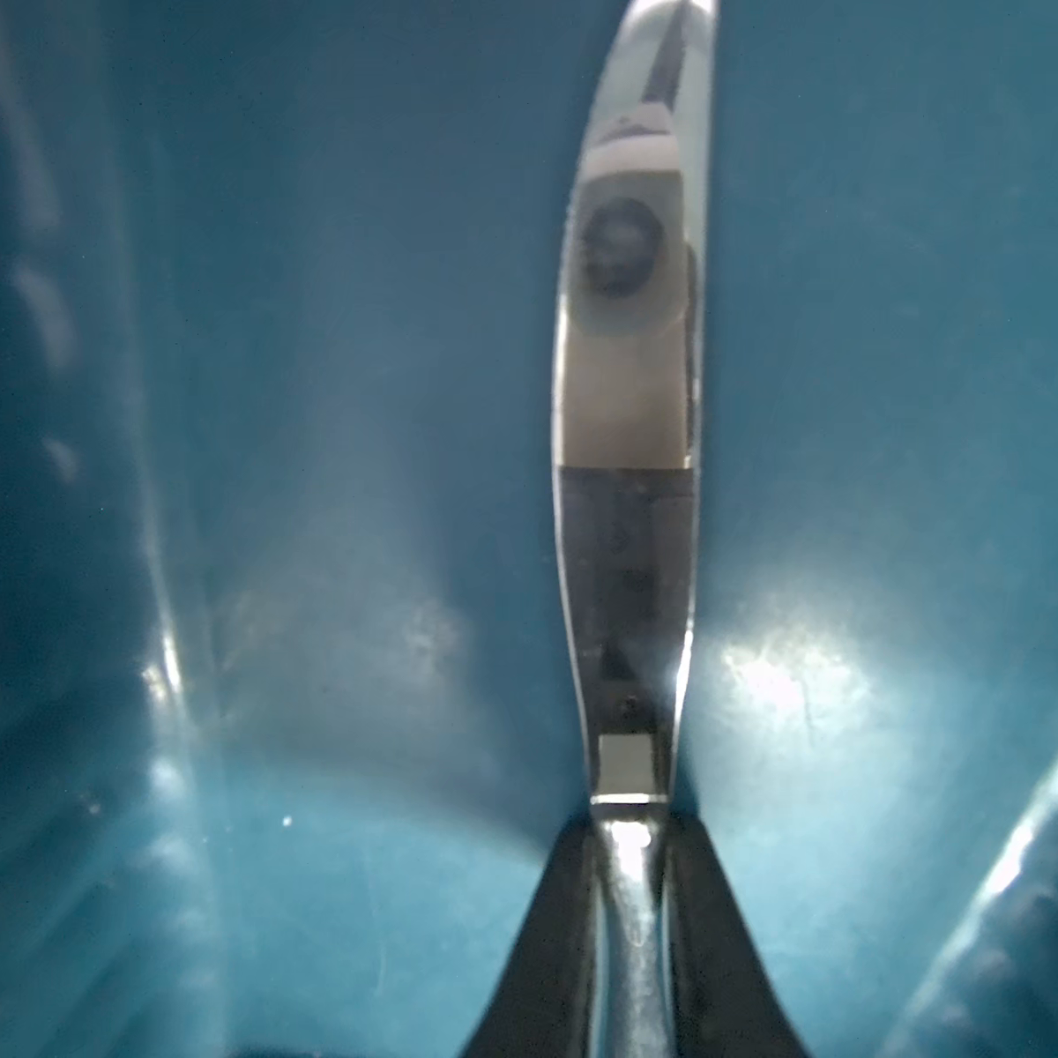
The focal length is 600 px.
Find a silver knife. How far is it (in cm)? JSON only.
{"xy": [629, 314], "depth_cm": 6.1}
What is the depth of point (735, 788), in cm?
9.1
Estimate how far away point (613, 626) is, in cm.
7.5
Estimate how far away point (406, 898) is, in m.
0.101
